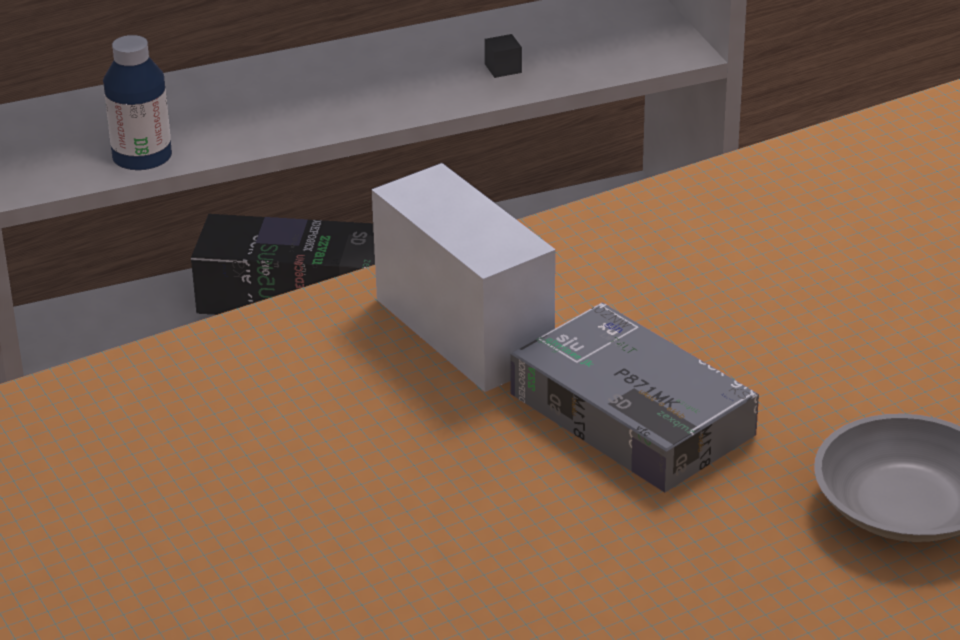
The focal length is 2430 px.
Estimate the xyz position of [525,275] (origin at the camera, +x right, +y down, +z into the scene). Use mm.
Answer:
(20, -19, 1059)

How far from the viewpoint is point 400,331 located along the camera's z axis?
3.670 ft

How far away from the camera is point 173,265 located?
243.4 cm

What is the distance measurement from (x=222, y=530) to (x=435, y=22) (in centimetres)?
139.1

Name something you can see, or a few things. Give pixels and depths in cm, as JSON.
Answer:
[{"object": "block", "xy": [461, 272], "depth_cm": 105.9}, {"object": "box", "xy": [634, 396], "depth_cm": 103.7}]

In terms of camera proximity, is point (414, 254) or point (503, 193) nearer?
point (414, 254)

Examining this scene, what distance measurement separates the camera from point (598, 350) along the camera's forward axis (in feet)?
3.492

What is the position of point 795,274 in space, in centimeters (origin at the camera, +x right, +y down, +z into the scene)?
(15.0, -2.2, 115.2)

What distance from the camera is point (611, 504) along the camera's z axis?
101.6 centimetres

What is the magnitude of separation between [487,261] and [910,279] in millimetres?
220

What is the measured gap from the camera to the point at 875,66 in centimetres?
274.2

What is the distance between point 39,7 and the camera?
2.883 metres

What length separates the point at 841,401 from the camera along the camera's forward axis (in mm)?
1071

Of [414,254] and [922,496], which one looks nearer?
[922,496]

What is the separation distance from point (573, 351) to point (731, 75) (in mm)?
1256

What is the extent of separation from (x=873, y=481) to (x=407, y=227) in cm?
23.6

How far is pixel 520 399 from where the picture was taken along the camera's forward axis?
1.073 meters

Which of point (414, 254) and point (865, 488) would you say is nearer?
point (865, 488)
